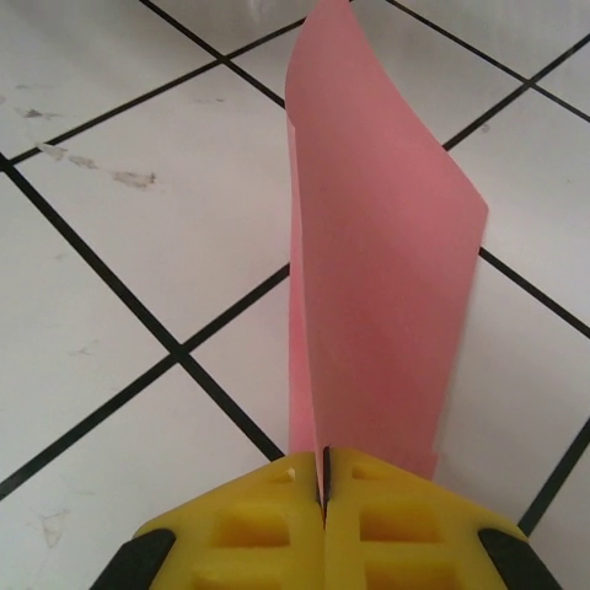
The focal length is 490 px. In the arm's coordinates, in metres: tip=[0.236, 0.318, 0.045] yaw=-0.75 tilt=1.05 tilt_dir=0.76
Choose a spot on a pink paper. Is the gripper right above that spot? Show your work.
Pink paper: pixel (390, 220)
Spot straight below the gripper: (311, 513)
Offset right in the picture ≈ 0.026 m
Offset up in the picture ≈ 0.088 m
Picture right, in the arm's axes = (cos(yaw), sin(yaw)) = (cos(-0.75), sin(-0.75)) = (0.732, -0.682)
Picture up, in the arm's axes = (-sin(yaw), cos(yaw)) = (0.682, 0.732)
Move = offset right · picture right + offset up · picture up = 0.026 · (0.732, -0.682) + 0.088 · (0.682, 0.732) = (0.079, 0.047) m
New position = tip + move = (0.236, 0.318) + (0.079, 0.047) = (0.315, 0.365) m
Length of the move = √(0.079² + 0.047²) = 0.092 m
Lined up (within 0.02 m)? 0.092 ≥ 0.02, so no
